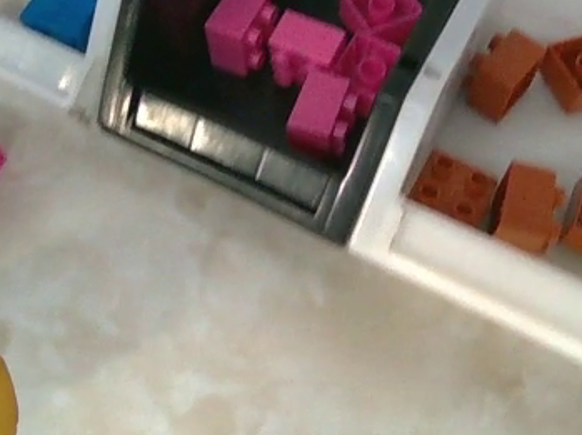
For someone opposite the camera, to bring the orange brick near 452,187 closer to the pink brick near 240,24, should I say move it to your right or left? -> right
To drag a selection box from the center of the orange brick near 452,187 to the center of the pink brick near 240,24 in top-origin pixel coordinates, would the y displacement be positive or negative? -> negative
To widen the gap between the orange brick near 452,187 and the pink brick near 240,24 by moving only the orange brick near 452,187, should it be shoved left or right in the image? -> right
